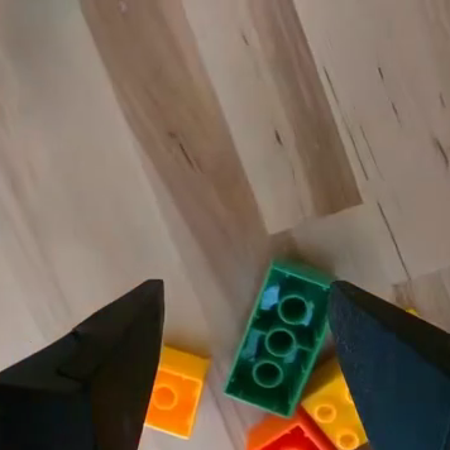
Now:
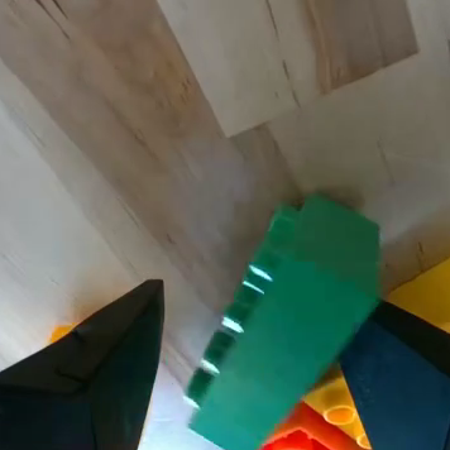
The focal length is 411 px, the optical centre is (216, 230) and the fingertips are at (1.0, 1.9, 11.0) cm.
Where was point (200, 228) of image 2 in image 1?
[249, 289]
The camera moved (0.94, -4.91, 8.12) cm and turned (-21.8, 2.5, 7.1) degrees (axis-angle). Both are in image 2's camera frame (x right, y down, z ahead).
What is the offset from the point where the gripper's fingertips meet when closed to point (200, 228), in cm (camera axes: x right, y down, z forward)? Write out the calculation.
In image 1: (249, 289)
Lens distortion: small
With the camera's turn undone = (249, 289) rotated by (21.8, -2.5, -7.1) degrees = (229, 127)
Shift in y = 127 - 228 = -101 px
Pixels from centre = 127 - 230 = -103 px
Depth = (focal length * move down - pixels from centre * move ahead) / shift = (411 * (-4.91) - (-103) * 8.12) / (-101) = (-2018.01 - (-836.36)) / (-101) = -1181.65 / (-101) = 11.7 cm
Right of the camera = (x - centre x) * depth / focal length = (200 - 216) * 11.7 / 411 = -0.5 cm
Down from the camera = (y - centre y) * depth / focal length = (228 - 230) * 11.7 / 411 = -0.1 cm
From the fingertips = (right, down, depth) - fingertips = (-0.5, -0.1, 11.7) - (1.0, 1.9, 11.0) = (-1.5, -2.0, 0.7) cm
Between the fingers? maybe
